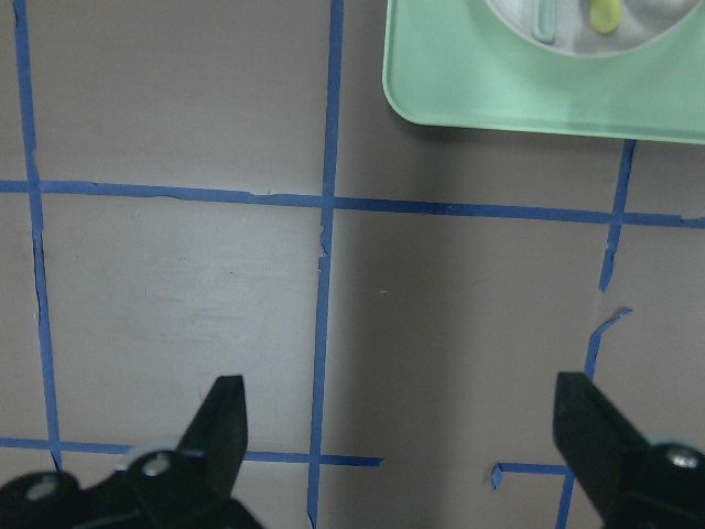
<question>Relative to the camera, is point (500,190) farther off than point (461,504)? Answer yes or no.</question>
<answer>No</answer>
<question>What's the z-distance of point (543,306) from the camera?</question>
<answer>443 millimetres</answer>
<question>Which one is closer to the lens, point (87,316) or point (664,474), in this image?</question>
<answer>Point (664,474)</answer>
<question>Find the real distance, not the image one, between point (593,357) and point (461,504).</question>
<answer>185 millimetres</answer>
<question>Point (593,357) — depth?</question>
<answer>454 millimetres</answer>
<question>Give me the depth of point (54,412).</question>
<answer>463 millimetres</answer>
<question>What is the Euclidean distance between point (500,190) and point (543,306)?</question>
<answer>109 millimetres</answer>
